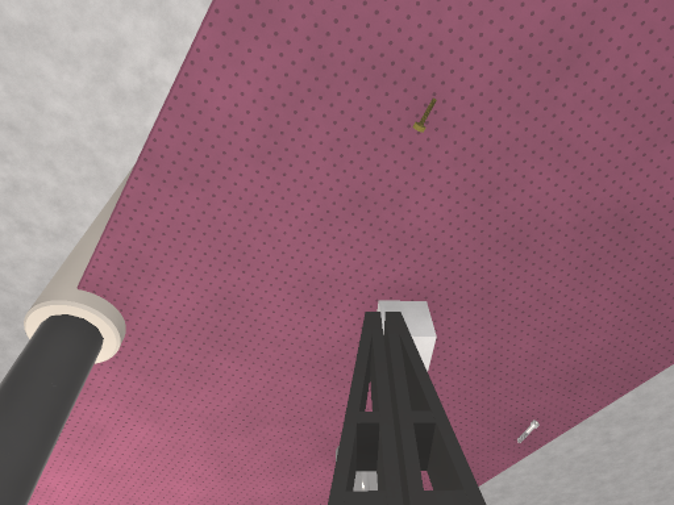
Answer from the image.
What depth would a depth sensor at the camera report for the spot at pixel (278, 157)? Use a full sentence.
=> The camera's distance to the spot at pixel (278, 157) comes out to 38.0 cm.
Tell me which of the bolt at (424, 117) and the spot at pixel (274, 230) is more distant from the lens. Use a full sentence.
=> Seen from the camera, of the bolt at (424, 117) and the spot at pixel (274, 230) the further one is the spot at pixel (274, 230).
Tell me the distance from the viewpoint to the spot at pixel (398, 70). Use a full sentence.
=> The range from the camera to the spot at pixel (398, 70) is 34.3 cm.
